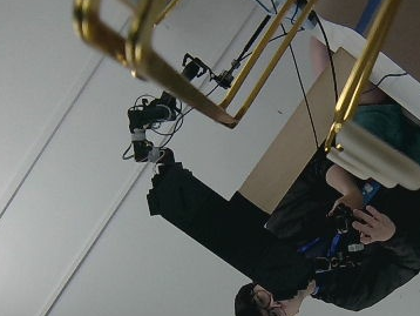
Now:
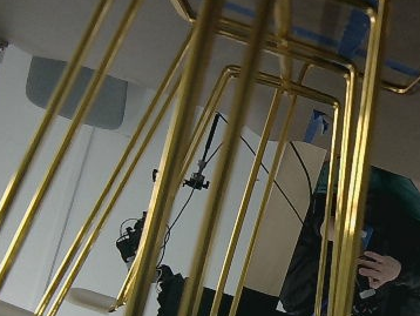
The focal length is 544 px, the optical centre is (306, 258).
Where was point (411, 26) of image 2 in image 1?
out of view
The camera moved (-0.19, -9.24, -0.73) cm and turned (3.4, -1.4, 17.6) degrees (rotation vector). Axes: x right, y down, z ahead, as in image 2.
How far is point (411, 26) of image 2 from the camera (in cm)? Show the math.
In image 1: out of view, so can't triangulate
Depth: about 20.8 cm
